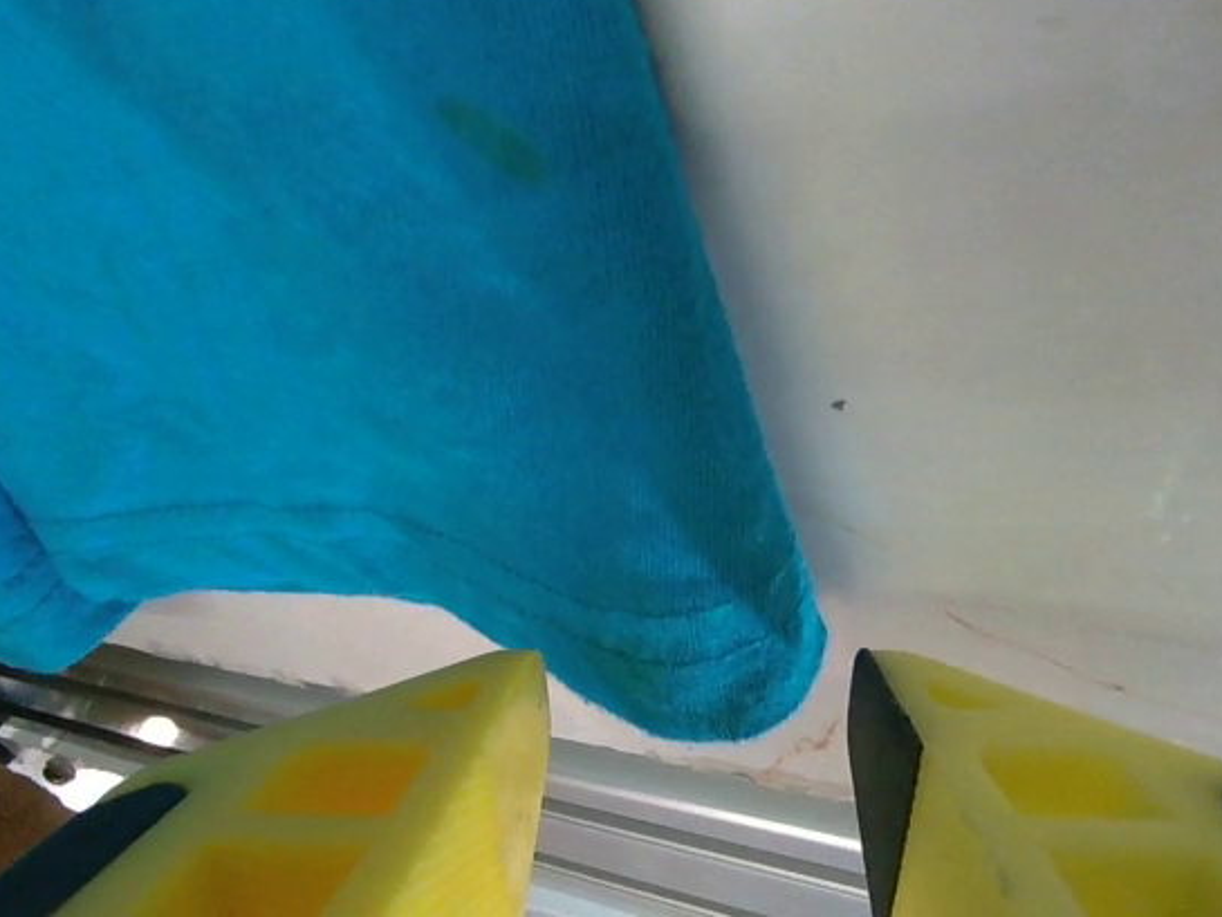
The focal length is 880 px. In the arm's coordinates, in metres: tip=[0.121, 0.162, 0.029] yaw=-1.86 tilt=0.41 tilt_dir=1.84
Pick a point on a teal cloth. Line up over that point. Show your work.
Teal cloth: pixel (348, 306)
Where the gripper would land: (727, 635)
Error right in the picture ≈ -0.046 m
Error up in the picture ≈ 0.030 m
Picture right, in the arm's axes = (cos(yaw), sin(yaw)) = (cos(-1.86), sin(-1.86)) = (-0.285, -0.958)
Picture up, in the arm's axes = (-sin(yaw), cos(yaw)) = (0.958, -0.285)
Move = error right × picture right + error up × picture up = -0.046 × (-0.285, -0.958) + 0.030 × (0.958, -0.285) = (0.042, 0.036) m
Target = tip + move = (0.121, 0.162) + (0.042, 0.036) = (0.163, 0.198) m
Distance to move = √(0.042² + 0.036²) = 0.055 m
Lined up already (within 0.02 m)? 0.055 ≥ 0.02, so no
